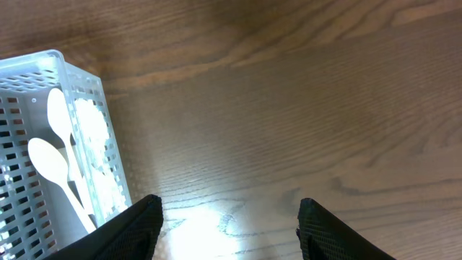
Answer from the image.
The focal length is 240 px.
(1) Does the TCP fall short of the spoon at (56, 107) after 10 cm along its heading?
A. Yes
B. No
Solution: A.
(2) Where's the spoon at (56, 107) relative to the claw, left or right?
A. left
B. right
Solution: A.
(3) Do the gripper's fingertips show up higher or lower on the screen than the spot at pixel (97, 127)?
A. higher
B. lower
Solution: B.
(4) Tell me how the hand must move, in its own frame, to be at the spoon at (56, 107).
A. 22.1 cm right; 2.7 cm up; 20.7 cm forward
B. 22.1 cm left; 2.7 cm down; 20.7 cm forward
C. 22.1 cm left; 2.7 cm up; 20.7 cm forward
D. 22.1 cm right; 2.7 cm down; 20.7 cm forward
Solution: B.
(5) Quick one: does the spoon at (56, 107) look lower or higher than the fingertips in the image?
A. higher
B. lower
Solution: A.
